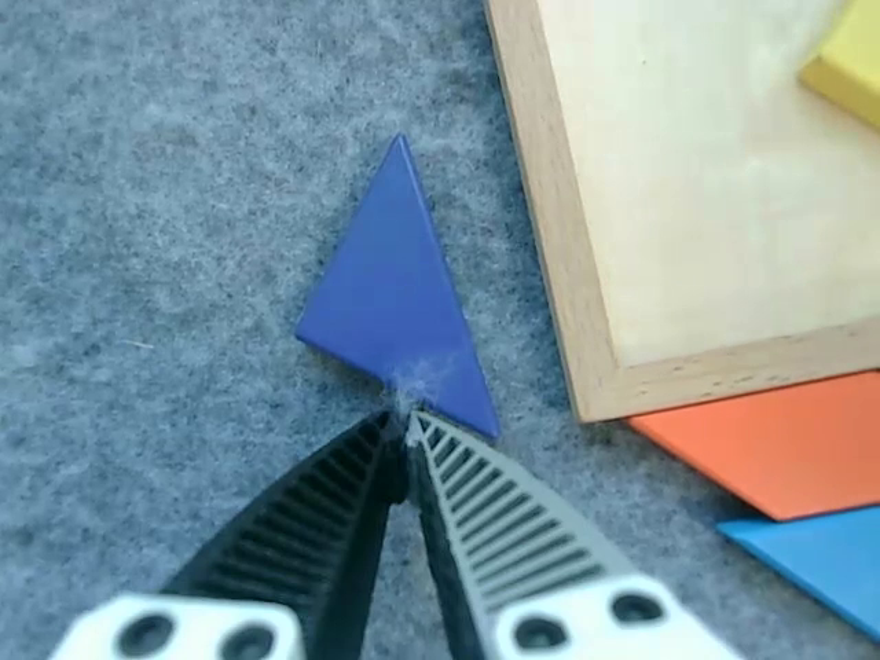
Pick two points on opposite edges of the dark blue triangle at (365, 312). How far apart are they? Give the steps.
Physical span ≈ 3.3 cm
Endpoints: (296, 336), (453, 284)
Span in the image = √((453 - 296)² + (336 - 284)²) = 165 px
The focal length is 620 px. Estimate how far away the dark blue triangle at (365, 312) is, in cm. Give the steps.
Distance from the camera = focal length · physical span / span in the image = 620 · 3.3 / 165 = 12.4 cm
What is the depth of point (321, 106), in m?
0.134
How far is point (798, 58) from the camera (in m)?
0.126
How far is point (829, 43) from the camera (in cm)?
11.8
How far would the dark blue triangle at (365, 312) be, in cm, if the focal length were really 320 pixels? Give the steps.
Distance from the camera = focal length · physical span / span in the image = 320 · 3.3 / 165 = 6.4 cm
